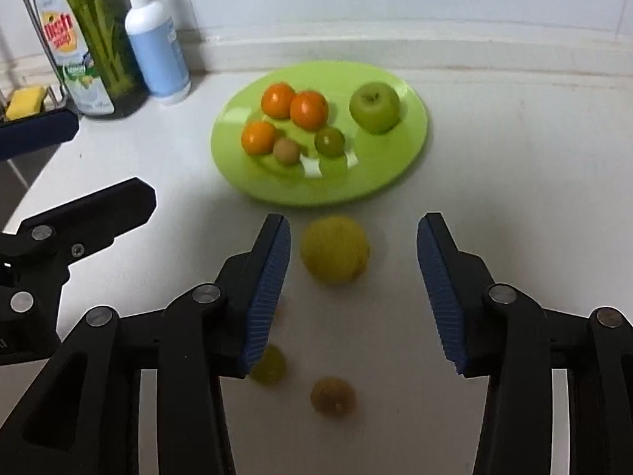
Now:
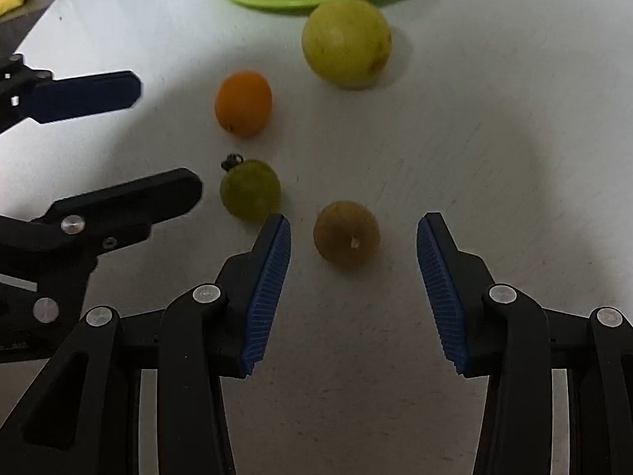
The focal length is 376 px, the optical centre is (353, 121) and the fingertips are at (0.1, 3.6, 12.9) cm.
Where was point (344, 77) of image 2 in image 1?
[332, 283]
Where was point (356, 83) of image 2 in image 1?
[342, 284]
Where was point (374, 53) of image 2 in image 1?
[356, 268]
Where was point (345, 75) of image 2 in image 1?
[333, 282]
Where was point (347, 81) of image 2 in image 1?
[334, 283]
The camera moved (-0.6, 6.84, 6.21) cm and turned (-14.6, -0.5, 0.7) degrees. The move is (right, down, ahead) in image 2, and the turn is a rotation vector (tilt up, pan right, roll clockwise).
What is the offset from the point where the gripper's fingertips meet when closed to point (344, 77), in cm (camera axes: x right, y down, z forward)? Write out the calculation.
In image 1: (332, 283)
Lens distortion: too large to triangulate
Depth by eye ≈ 19.5 cm
Right of the camera = (x − centre x) × depth / focal length = (344 − 353) × 19.5 / 376 = -0.5 cm
Down from the camera = (y − centre y) × depth / focal length = (77 − 121) × 19.5 / 376 = -2.3 cm
From the fingertips = (right, down, depth) − fingertips = (-0.5, -2.3, 19.5) − (0.1, 3.6, 12.9) = (-0.6, -5.9, 6.6) cm
Between the fingers? no
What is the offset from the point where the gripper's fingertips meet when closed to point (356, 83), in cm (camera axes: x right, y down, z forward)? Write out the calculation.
In image 1: (342, 284)
Lens distortion: too large to triangulate
Depth by eye ≈ 20.2 cm
Right of the camera = (x − centre x) × depth / focal length = (356 − 353) × 20.2 / 376 = 0.2 cm
Down from the camera = (y − centre y) × depth / focal length = (83 − 121) × 20.2 / 376 = -2.0 cm
From the fingertips = (right, down, depth) − fingertips = (0.2, -2.0, 20.2) − (0.1, 3.6, 12.9) = (0.1, -5.6, 7.3) cm
Between the fingers? no
